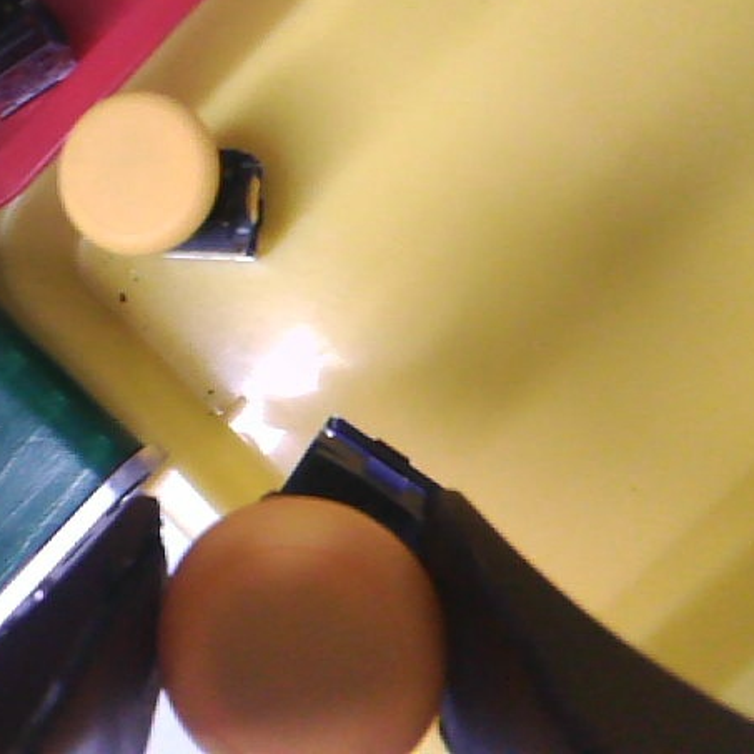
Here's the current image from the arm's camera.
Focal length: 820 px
larger camera distance the yellow plastic tray or the yellow button: the yellow plastic tray
the yellow button - width: 4 cm
direct distance the yellow button at (138, 158)–the yellow plastic tray at (541, 267): 13 cm
